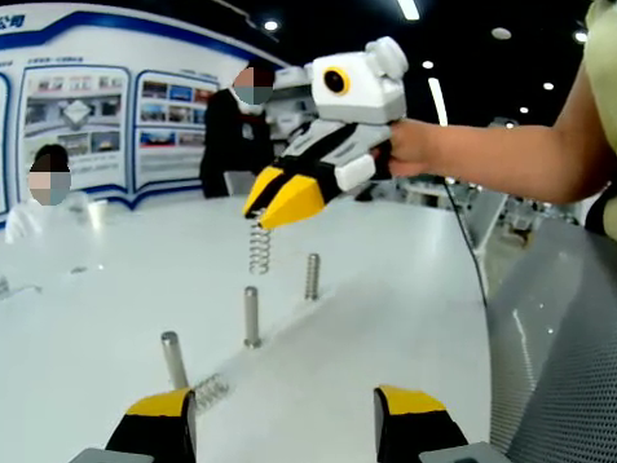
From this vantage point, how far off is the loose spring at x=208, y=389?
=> 17.1 centimeters.
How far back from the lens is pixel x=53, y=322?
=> 20.5 centimeters.
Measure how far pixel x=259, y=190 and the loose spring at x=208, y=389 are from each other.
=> 16.0 centimeters.
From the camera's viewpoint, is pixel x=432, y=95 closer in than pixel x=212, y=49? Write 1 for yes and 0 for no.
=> 0
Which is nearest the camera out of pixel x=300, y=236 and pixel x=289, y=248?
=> Pixel x=289, y=248.
